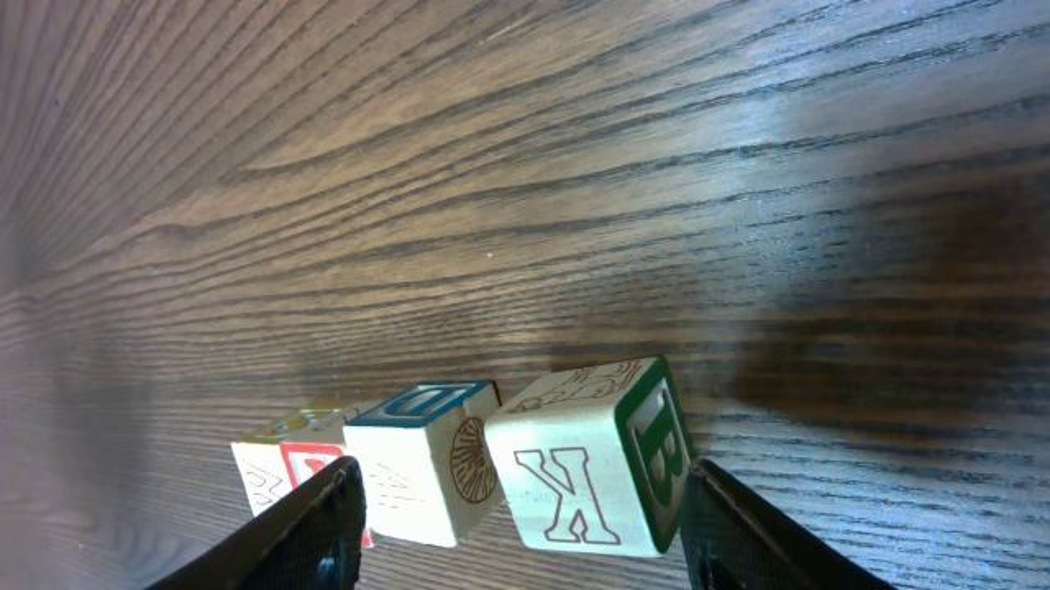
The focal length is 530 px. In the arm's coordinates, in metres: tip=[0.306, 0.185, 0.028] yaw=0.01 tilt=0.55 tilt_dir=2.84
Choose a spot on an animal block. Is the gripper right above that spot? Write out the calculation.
Animal block: pixel (588, 435)
Where the gripper would land: (542, 464)
Gap right in the image: about 0.009 m
Gap up in the image: about 0.010 m
Image right, in the arm's axes = (cos(yaw), sin(yaw)) = (cos(0.01), sin(0.01)) = (1.000, 0.010)
Image up, in the arm's axes = (-sin(yaw), cos(yaw)) = (-0.010, 1.000)
Move = gap right * image right + gap up * image up = 0.009 * (1.000, 0.010) + 0.010 * (-0.010, 1.000) = (0.009, 0.010) m
Target = tip + move = (0.306, 0.185) + (0.009, 0.010) = (0.315, 0.195) m
Length of the move = sqrt(0.009^2 + 0.010^2) = 0.013 m
Lined up (within 0.02 m)? 0.013 < 0.02, so yes
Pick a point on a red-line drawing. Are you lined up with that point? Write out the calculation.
Red-line drawing: pixel (596, 382)
Where the gripper would land: (542, 464)
Gap right in the image: about 0.004 m
Gap up in the image: about 0.012 m
Image right, in the arm's axes = (cos(yaw), sin(yaw)) = (cos(0.01), sin(0.01)) = (1.000, 0.010)
Image up, in the arm's axes = (-sin(yaw), cos(yaw)) = (-0.010, 1.000)
Move = gap right * image right + gap up * image up = 0.004 * (1.000, 0.010) + 0.012 * (-0.010, 1.000) = (0.004, 0.012) m
Target = tip + move = (0.306, 0.185) + (0.004, 0.012) = (0.310, 0.197) m
Length of the move = sqrt(0.004^2 + 0.012^2) = 0.013 m
Lined up (within 0.02 m)? 0.013 < 0.02, so yes
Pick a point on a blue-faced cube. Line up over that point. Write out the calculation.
Blue-faced cube: pixel (417, 436)
Where the gripper would land: (542, 464)
Gap right in the image: about -0.033 m
Gap up in the image: about -0.005 m (as if seen from straight overhead; perspective puts the point's pixel above the landing spot)
Image right, in the arm's axes = (cos(yaw), sin(yaw)) = (cos(0.01), sin(0.01)) = (1.000, 0.010)
Image up, in the arm's axes = (-sin(yaw), cos(yaw)) = (-0.010, 1.000)
Move = gap right * image right + gap up * image up = -0.033 * (1.000, 0.010) + (-0.005) * (-0.010, 1.000) = (-0.033, -0.005) m
Target = tip + move = (0.306, 0.185) + (-0.033, -0.005) = (0.273, 0.180) m
Length of the move = sqrt((-0.033)^2 + (-0.005)^2) = 0.033 m
Lined up before moving (within 0.02 m)? 0.033 >= 0.02, so no
